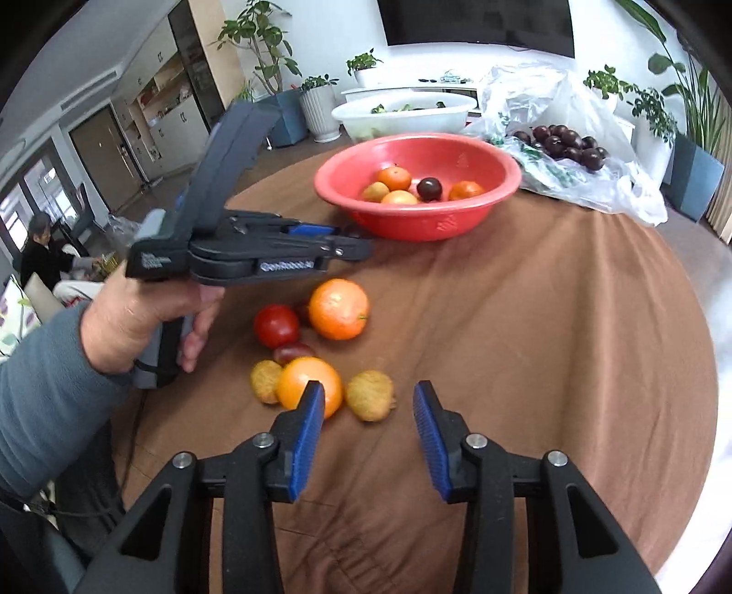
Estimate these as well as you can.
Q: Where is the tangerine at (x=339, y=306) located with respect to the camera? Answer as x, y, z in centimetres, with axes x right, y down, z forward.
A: (-1.7, -0.7, 16.8)
